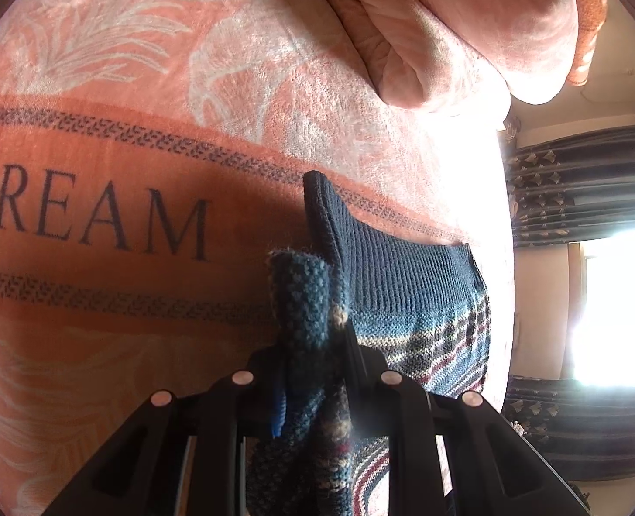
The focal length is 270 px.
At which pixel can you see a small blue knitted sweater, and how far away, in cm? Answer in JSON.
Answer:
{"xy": [407, 277], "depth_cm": 25.8}

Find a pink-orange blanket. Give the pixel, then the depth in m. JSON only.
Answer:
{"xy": [149, 121], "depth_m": 0.137}

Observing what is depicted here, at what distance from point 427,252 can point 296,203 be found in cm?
18.1

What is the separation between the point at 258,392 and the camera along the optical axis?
0.081 meters

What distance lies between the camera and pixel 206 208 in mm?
163

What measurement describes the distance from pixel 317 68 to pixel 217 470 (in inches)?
12.62

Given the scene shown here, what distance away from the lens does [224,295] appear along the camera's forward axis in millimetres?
167

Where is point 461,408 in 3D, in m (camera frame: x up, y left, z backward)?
(-0.047, -0.045, -0.065)

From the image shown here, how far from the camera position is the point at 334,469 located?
0.320ft

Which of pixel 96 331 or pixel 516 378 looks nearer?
pixel 96 331

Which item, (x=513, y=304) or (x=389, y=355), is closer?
(x=389, y=355)

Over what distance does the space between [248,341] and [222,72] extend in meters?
0.213

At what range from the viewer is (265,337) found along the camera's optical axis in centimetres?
18.4

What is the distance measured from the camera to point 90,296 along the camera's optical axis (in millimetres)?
112

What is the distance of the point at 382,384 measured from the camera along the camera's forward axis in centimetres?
8.0

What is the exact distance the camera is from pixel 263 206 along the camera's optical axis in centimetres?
19.1

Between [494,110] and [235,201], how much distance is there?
1.773ft

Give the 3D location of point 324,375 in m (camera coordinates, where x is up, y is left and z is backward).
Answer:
(-0.049, -0.003, -0.105)

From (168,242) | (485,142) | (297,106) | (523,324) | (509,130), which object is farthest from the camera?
(523,324)
